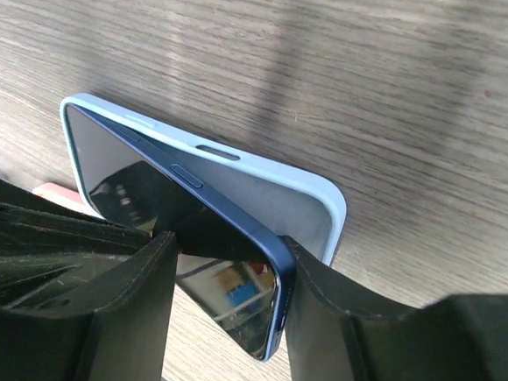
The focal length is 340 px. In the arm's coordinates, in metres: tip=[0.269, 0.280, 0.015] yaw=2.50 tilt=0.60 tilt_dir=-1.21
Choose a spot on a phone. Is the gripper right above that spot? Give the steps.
Phone: pixel (236, 267)
Going straight down, the gripper lands at: (226, 242)
Gap right in the image ≈ 0.016 m
Gap up in the image ≈ 0.009 m, after correcting for the viewing angle (in raw pixels, the point is below the landing spot)
Image right, in the arm's axes = (cos(yaw), sin(yaw)) = (cos(2.50), sin(2.50)) = (-0.801, 0.598)
Image up, in the arm's axes = (-sin(yaw), cos(yaw)) = (-0.598, -0.801)
Move = gap right × image right + gap up × image up = 0.016 × (-0.801, 0.598) + 0.009 × (-0.598, -0.801) = (-0.018, 0.002) m
Goal = tip + move = (0.269, 0.280) + (-0.018, 0.002) = (0.251, 0.282) m
Distance to move = √((-0.018)² + 0.002²) = 0.018 m
Lined up (within 0.02 m)? 0.018 < 0.02, so yes
